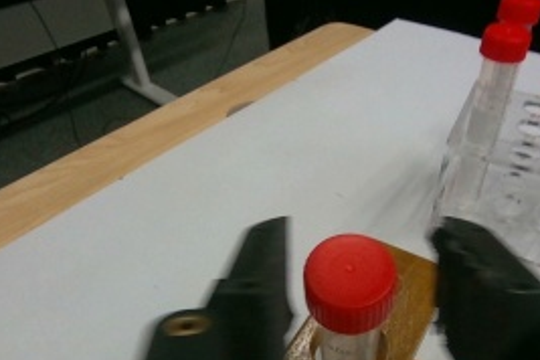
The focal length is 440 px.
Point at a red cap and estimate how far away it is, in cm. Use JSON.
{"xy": [348, 274], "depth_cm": 9.5}
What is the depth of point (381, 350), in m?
0.133
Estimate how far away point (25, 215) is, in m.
0.337
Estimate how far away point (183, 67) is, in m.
1.852
